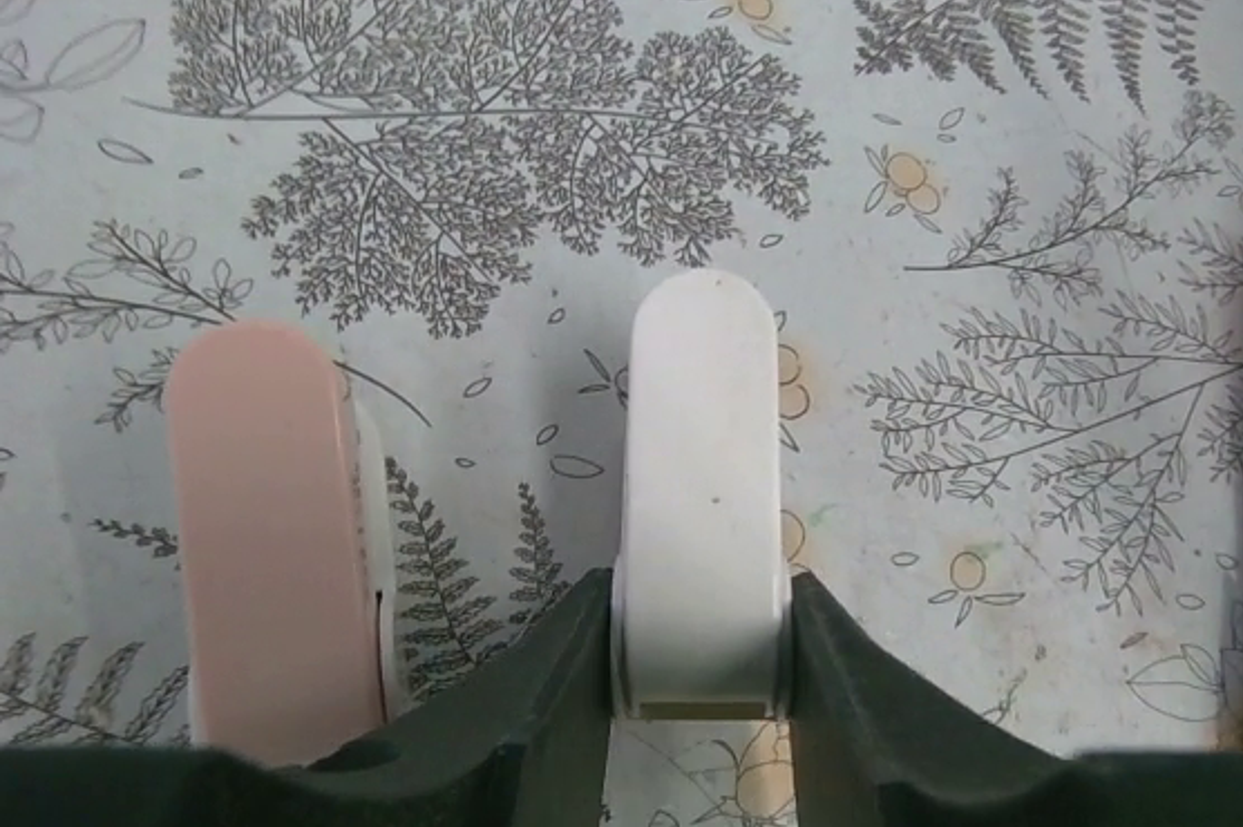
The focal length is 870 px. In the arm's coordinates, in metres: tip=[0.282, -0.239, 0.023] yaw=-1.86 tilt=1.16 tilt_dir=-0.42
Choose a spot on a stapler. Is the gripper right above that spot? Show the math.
Stapler: at (705, 430)
Going straight down, the gripper lands at: (698, 593)
Offset right in the picture ~ -0.008 m
Offset up in the picture ~ 0.019 m
Picture right, in the arm's axes = (cos(yaw), sin(yaw)) = (cos(-1.86), sin(-1.86)) = (-0.285, -0.958)
Picture up, in the arm's axes = (-sin(yaw), cos(yaw)) = (0.958, -0.285)
Move = offset right * picture right + offset up * picture up = -0.008 * (-0.285, -0.958) + 0.019 * (0.958, -0.285) = (0.020, 0.002) m
Target = tip + move = (0.282, -0.239) + (0.020, 0.002) = (0.302, -0.237) m
Distance to move = sqrt(0.020**2 + 0.002**2) = 0.02010 m
Lined up (within 0.02 m)? 0.02010 >= 0.02, so no
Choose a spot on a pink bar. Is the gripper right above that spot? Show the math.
Pink bar: at (271, 521)
Going straight down, the gripper lands at: (698, 593)
Offset right in the picture ~ -0.064 m
Offset up in the picture ~ 0.004 m
Picture right, in the arm's axes = (cos(yaw), sin(yaw)) = (cos(-1.86), sin(-1.86)) = (-0.285, -0.958)
Picture up, in the arm's axes = (-sin(yaw), cos(yaw)) = (0.958, -0.285)
Move = offset right * picture right + offset up * picture up = -0.064 * (-0.285, -0.958) + 0.004 * (0.958, -0.285) = (0.022, 0.060) m
Target = tip + move = (0.282, -0.239) + (0.022, 0.060) = (0.304, -0.179) m
Distance to move = sqrt(0.022**2 + 0.060**2) = 0.064 m
Lined up (within 0.02 m)? 0.064 >= 0.02, so no
